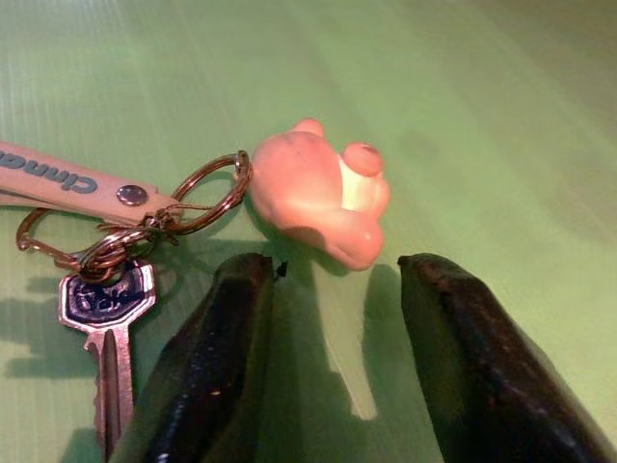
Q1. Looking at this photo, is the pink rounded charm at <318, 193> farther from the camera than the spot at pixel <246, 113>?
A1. no

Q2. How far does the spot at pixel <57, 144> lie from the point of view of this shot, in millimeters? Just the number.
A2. 118

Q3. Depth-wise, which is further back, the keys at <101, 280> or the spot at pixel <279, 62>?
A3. spot at pixel <279, 62>

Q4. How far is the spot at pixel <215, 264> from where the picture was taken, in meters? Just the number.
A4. 0.110

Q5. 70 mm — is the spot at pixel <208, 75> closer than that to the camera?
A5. no

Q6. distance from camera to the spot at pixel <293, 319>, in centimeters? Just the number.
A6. 10.4

